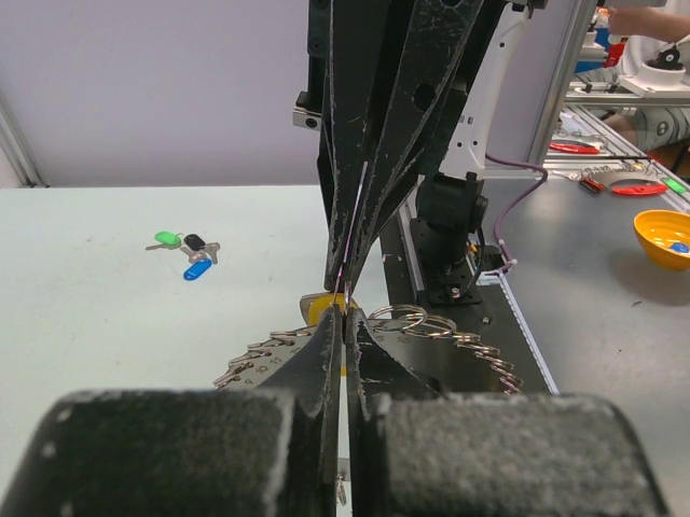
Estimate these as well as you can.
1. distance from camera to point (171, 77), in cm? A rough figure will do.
~75 cm
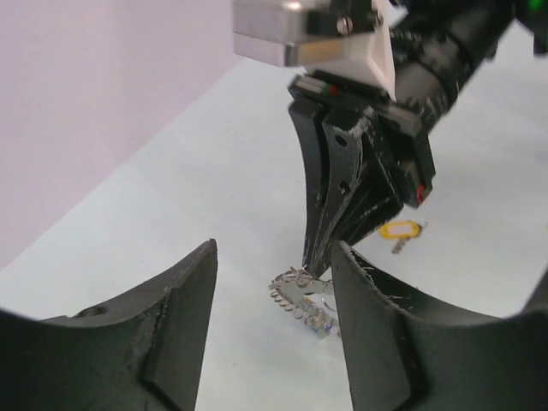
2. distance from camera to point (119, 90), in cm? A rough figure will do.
~62 cm
